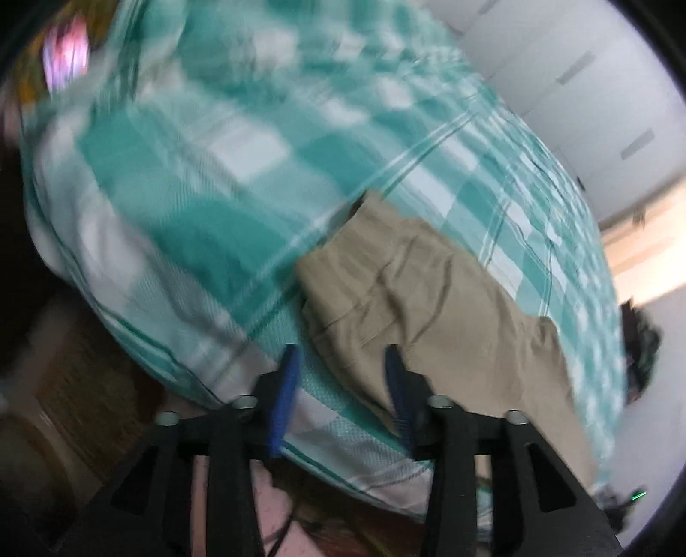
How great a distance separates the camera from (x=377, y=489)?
0.172m

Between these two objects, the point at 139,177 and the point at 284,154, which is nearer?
the point at 139,177

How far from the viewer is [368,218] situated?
0.694ft

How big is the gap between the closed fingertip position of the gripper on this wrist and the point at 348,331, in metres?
0.022

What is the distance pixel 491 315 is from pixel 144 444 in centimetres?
32.3

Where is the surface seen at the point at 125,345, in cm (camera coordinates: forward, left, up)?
(14.7, 16.2, -4.7)

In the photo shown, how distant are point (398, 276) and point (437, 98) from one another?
52.2 centimetres

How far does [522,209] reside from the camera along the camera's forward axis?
0.453 m

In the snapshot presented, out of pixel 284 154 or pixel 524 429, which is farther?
pixel 284 154

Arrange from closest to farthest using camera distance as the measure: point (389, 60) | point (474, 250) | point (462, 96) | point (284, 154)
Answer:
point (284, 154)
point (474, 250)
point (389, 60)
point (462, 96)

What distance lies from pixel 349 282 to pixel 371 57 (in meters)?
0.501

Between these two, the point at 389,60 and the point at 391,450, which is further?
the point at 389,60

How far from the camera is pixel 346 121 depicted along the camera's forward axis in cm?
29.8

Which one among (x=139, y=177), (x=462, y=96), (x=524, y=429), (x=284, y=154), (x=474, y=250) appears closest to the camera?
(x=524, y=429)

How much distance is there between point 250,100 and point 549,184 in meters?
1.000

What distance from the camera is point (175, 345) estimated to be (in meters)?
0.156

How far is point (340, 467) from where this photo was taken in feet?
0.553

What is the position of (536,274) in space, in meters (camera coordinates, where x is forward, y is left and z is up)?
(0.388, -0.360, 0.016)

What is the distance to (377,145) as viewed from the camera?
30.5 cm

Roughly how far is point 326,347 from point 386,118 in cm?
35.1

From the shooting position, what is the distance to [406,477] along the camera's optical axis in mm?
165

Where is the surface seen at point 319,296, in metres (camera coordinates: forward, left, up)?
(0.151, 0.012, -0.008)

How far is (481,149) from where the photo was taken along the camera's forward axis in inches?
17.98

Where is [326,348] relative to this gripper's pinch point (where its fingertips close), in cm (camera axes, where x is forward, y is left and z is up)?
(2.2, 0.7, -0.3)

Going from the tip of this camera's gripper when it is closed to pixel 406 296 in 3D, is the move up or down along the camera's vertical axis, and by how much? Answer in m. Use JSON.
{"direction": "up", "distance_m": 0.025}

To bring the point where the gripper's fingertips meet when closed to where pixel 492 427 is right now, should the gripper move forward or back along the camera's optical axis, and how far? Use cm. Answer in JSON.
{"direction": "back", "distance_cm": 6.7}

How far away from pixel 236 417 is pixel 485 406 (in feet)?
0.770
